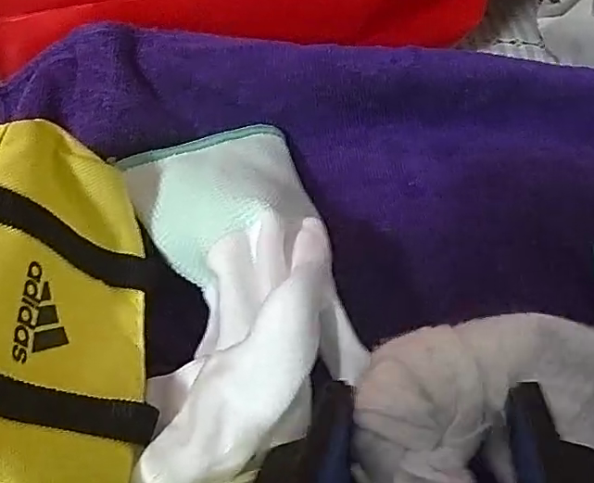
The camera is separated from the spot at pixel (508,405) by 10.7 cm.
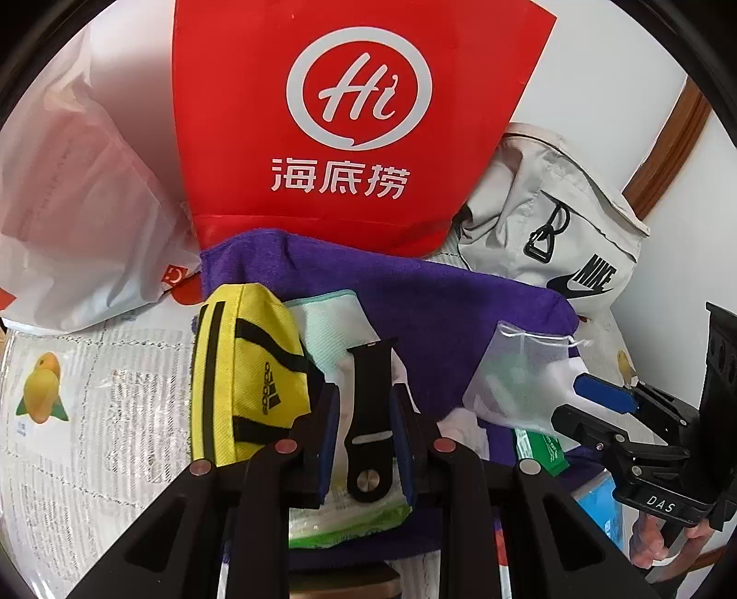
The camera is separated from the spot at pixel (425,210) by 21.6 cm.
